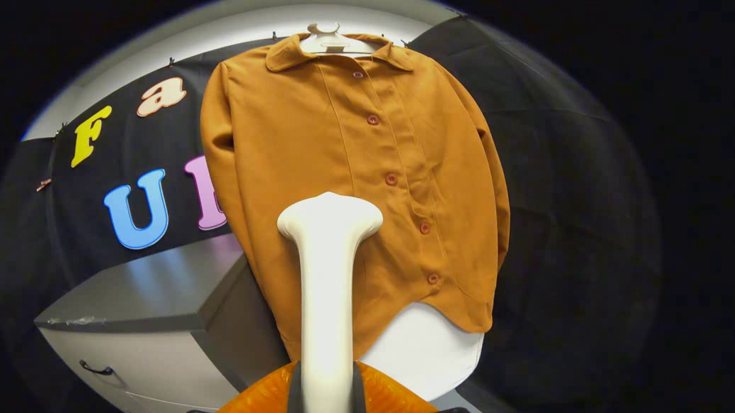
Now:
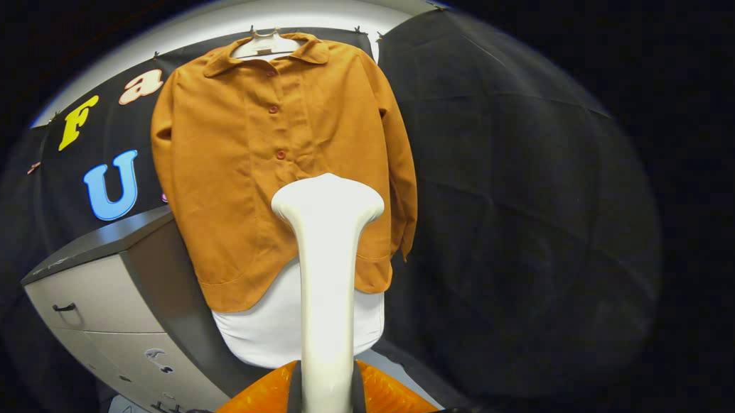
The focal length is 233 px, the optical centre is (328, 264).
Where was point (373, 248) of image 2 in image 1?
[486, 287]
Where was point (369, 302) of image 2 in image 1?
[469, 341]
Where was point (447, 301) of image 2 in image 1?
[513, 325]
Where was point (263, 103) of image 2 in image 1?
[358, 110]
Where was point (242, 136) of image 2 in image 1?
[339, 151]
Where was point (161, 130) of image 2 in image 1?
[217, 136]
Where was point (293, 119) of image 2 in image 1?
[398, 135]
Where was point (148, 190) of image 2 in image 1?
[181, 217]
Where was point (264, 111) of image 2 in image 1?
[362, 121]
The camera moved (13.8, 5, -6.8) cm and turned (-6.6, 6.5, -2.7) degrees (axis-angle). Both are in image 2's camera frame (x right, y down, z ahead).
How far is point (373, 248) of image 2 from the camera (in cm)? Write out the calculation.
Match in image 1: (486, 287)
Lens distortion: too large to triangulate
Estimated depth ≈ 44.4 cm
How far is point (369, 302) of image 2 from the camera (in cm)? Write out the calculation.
Match in image 1: (469, 341)
Lens distortion: too large to triangulate
Estimated depth ≈ 49.8 cm
